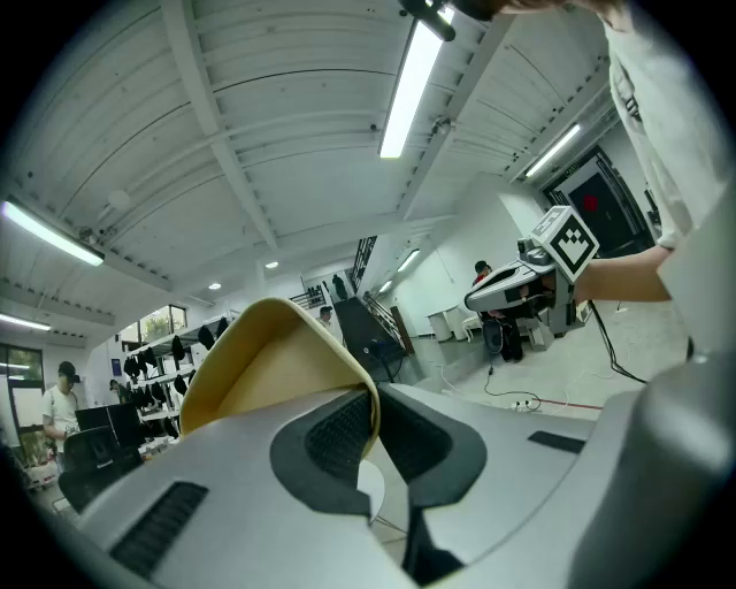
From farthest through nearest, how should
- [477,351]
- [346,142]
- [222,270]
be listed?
[477,351] → [222,270] → [346,142]

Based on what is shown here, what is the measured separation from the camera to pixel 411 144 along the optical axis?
1568 mm

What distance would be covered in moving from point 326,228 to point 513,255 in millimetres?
2988

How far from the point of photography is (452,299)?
3880 mm

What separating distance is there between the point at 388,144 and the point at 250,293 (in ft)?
7.642

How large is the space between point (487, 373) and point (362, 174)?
123.06 inches

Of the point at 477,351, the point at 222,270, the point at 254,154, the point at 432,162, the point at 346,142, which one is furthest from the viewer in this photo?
the point at 477,351

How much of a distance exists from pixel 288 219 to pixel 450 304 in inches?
149.60

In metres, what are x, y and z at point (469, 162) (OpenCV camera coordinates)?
(1.504, -2.000, 2.034)

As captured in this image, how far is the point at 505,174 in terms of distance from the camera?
236.9 cm

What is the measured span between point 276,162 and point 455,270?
11.905ft

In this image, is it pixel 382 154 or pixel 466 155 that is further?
pixel 466 155

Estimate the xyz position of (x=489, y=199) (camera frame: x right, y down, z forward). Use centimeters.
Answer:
(198.5, -159.4, 234.8)

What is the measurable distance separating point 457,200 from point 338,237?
2.390 m

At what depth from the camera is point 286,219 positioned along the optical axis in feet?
6.812

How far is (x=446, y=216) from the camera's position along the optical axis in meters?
3.000

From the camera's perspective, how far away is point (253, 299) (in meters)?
2.073

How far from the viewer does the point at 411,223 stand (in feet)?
9.387

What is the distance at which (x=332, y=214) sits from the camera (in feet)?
7.718

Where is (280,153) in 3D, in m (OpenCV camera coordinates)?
(-0.817, -1.291, 1.219)

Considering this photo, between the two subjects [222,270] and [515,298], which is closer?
[515,298]

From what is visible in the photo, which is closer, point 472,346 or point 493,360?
point 493,360

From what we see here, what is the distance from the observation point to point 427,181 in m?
1.994
